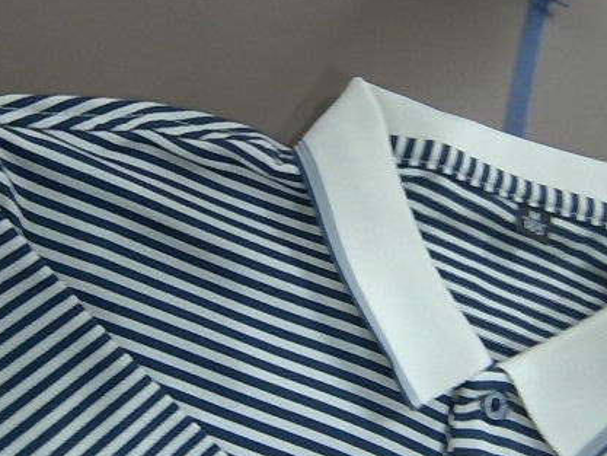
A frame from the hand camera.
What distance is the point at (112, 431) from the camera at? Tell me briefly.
It's 199 mm away.
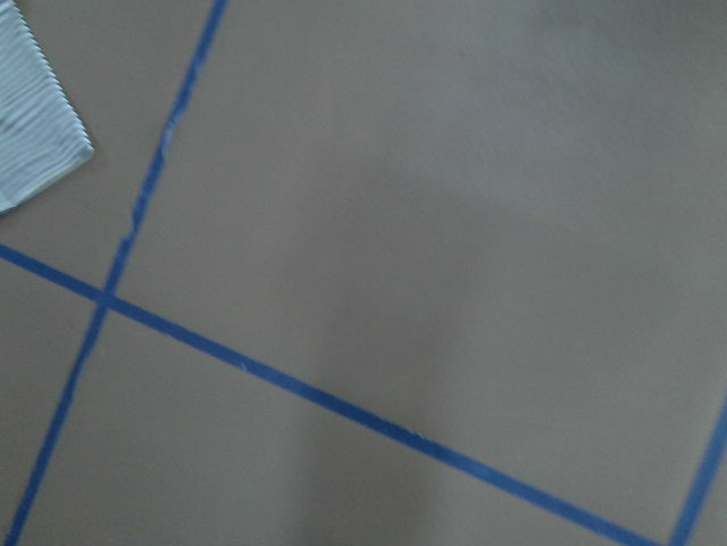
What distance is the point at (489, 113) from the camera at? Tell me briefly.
It's 344 mm away.
